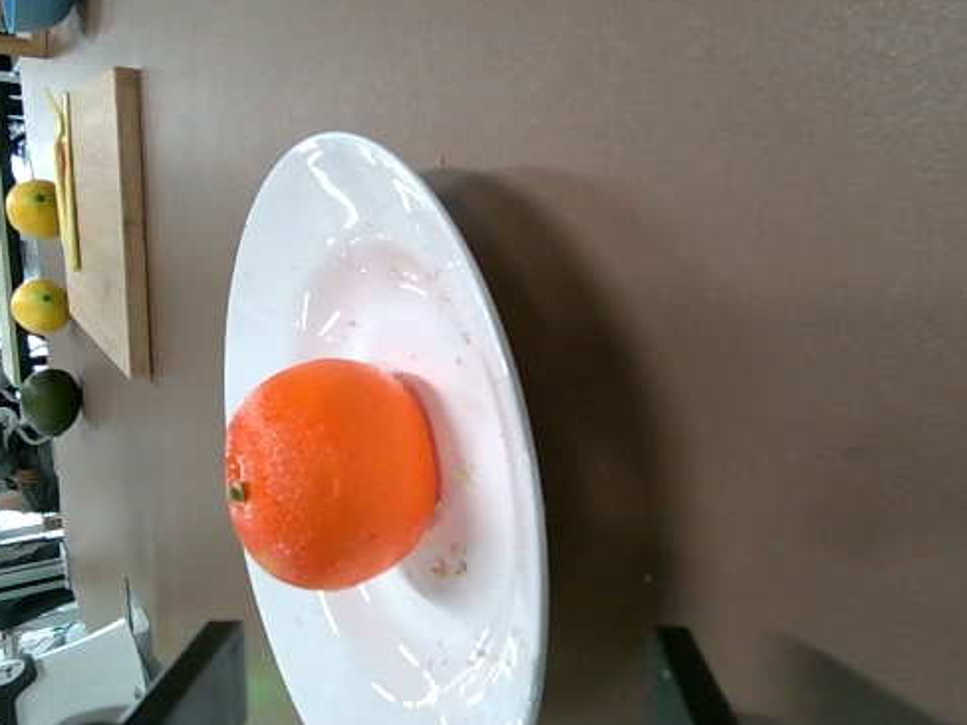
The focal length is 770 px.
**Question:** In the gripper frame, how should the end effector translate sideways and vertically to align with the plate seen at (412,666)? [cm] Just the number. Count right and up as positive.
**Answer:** [-2.1, -5.8]

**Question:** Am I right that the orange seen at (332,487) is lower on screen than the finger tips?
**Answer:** no

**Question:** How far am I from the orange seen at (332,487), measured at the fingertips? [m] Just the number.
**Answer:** 0.075

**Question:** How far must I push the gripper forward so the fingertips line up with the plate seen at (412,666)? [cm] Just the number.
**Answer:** 10.4

